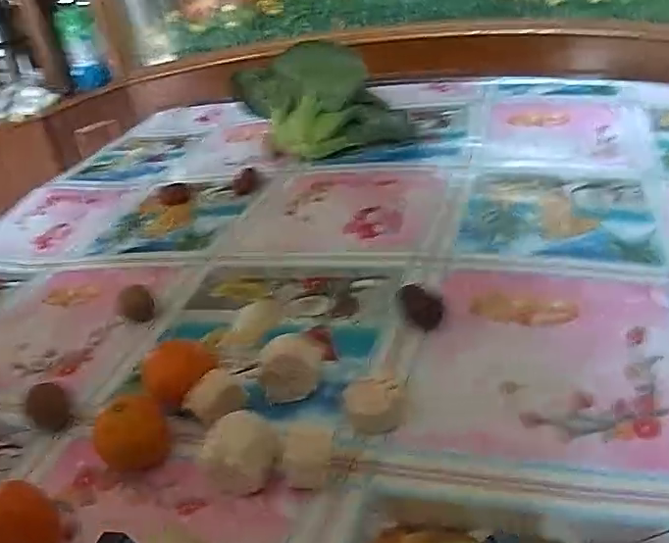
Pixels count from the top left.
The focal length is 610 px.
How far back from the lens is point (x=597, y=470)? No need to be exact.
19 cm
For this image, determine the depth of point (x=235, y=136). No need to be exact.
64 cm
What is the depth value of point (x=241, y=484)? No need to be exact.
20 cm
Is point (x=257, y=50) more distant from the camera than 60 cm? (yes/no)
Yes
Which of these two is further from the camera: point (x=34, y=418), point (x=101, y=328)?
Point (x=101, y=328)
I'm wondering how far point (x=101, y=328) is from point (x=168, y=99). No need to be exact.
128 cm
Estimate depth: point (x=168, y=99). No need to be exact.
148 cm
